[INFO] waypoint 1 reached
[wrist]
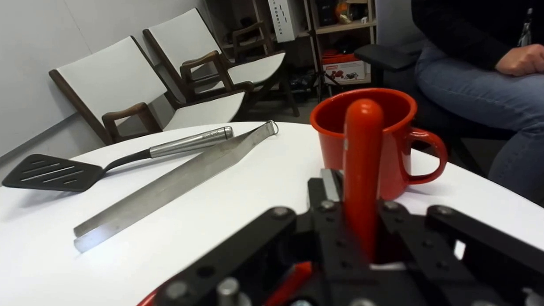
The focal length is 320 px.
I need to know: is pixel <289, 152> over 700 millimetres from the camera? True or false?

false

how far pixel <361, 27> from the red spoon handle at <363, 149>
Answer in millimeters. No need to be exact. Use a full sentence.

Between pixel <361, 27> and the red spoon handle at <363, 149>, the distance is 2174 millimetres.

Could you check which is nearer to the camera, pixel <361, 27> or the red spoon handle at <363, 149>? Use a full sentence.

Between the red spoon handle at <363, 149> and pixel <361, 27>, the nearer to the camera turns out to be the red spoon handle at <363, 149>.

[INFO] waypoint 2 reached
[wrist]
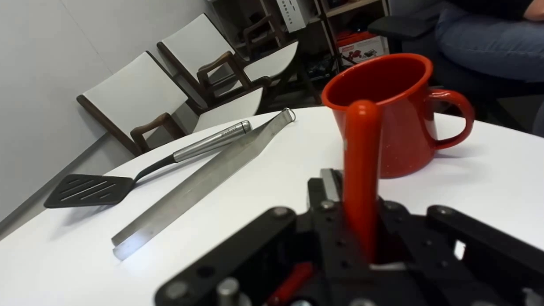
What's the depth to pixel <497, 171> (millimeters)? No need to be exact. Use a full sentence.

From where the picture was taken, pixel <497, 171> is about 243 millimetres away.

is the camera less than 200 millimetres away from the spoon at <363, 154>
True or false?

true

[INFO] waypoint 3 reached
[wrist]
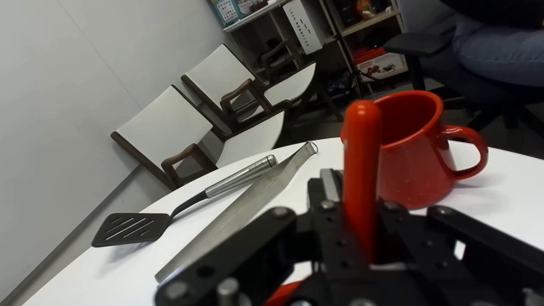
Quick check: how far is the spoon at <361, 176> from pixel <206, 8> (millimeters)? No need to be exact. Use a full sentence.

Measured point to point, the spoon at <361, 176> and pixel <206, 8> are 2540 millimetres apart.

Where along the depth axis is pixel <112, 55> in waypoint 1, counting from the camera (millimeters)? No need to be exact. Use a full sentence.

In camera coordinates, pixel <112, 55> in waypoint 1 has a depth of 1560 millimetres.

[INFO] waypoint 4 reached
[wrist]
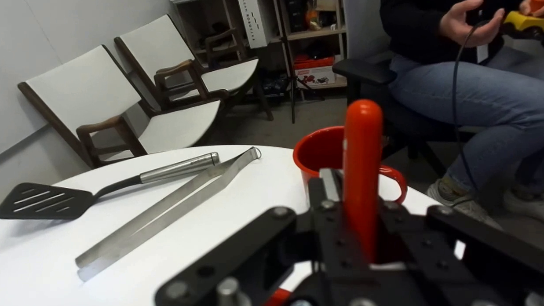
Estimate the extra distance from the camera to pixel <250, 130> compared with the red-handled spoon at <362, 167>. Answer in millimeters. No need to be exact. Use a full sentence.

The distance from the camera to pixel <250, 130> exceeds that to the red-handled spoon at <362, 167> by 2192 millimetres.

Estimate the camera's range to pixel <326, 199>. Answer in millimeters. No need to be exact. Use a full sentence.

The distance from the camera to pixel <326, 199> is 132 millimetres.

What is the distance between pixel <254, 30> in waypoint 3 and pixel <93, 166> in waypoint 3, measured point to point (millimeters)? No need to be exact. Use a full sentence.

The Euclidean distance from pixel <254, 30> in waypoint 3 to pixel <93, 166> in waypoint 3 measures 1814 millimetres.

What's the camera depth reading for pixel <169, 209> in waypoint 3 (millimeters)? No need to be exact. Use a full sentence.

In camera coordinates, pixel <169, 209> in waypoint 3 has a depth of 586 millimetres.

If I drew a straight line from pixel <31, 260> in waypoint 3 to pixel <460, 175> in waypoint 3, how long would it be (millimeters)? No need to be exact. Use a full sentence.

Measured in 3D, the distance from pixel <31, 260> in waypoint 3 to pixel <460, 175> in waypoint 3 is 1422 millimetres.

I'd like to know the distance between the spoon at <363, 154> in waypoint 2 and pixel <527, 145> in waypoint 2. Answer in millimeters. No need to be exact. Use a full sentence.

The estimated distance from pixel <527, 145> in waypoint 2 to the spoon at <363, 154> in waypoint 2 is 220 millimetres.

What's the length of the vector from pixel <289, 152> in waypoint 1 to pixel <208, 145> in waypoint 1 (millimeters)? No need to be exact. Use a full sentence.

The Euclidean distance from pixel <289, 152> in waypoint 1 to pixel <208, 145> in waypoint 1 measures 129 millimetres.

